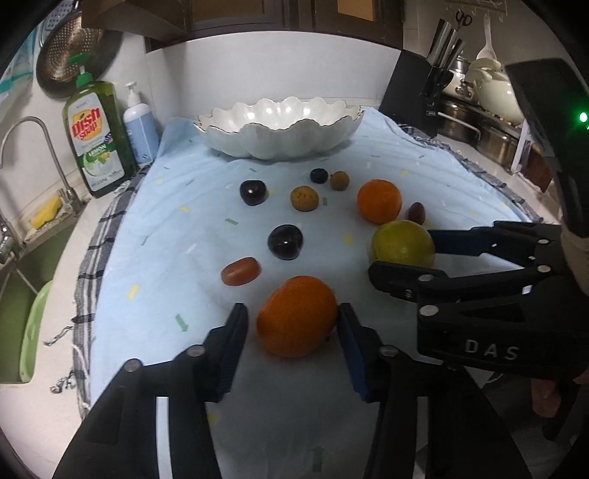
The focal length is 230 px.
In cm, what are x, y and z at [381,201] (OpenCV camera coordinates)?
(8.2, -4.5, 19.1)

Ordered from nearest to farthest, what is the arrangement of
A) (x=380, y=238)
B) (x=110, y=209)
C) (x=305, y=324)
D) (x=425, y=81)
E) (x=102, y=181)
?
(x=305, y=324)
(x=380, y=238)
(x=110, y=209)
(x=102, y=181)
(x=425, y=81)

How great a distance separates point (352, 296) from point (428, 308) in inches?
3.16

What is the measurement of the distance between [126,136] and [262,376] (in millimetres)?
454

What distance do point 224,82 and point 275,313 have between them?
50.0 cm

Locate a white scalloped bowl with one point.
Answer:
(280,125)

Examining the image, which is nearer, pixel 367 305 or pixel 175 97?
pixel 367 305

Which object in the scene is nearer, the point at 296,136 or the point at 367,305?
the point at 367,305

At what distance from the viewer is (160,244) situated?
194mm

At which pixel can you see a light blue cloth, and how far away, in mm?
(177, 235), 202 mm

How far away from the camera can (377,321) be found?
5.33 inches

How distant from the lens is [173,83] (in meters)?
0.328

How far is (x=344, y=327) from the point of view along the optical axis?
10.2 cm

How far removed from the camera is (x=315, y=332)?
0.344 feet

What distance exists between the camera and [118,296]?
5.89 inches

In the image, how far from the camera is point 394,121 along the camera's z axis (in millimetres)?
497

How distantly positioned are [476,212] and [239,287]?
0.959ft

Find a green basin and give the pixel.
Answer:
(31, 324)

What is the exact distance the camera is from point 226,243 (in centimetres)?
19.3

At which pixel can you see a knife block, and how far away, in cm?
(423, 91), 37.0 cm

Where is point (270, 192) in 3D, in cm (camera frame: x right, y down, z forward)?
(-2.5, -6.6, 25.2)
